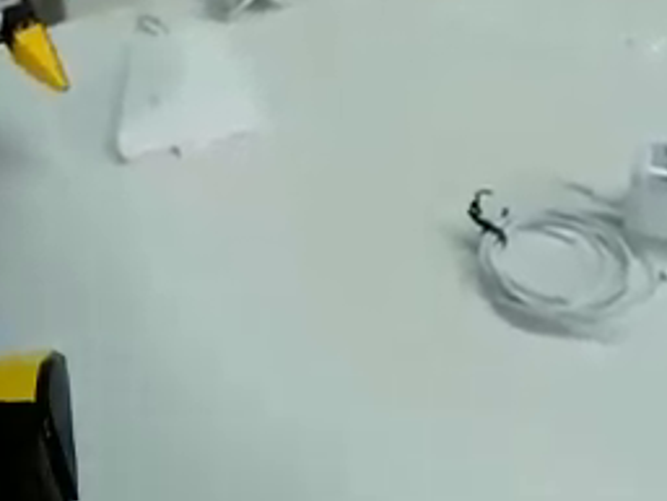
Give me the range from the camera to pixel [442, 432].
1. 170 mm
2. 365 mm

1. 170 mm

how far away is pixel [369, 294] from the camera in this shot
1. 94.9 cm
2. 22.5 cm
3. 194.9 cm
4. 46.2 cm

2. 22.5 cm

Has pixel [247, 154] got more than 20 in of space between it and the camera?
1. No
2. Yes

1. No

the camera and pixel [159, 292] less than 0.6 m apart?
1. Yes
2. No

1. Yes

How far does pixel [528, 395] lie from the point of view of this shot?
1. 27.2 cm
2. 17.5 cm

2. 17.5 cm

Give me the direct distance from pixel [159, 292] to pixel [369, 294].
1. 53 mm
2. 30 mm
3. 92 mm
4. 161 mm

3. 92 mm

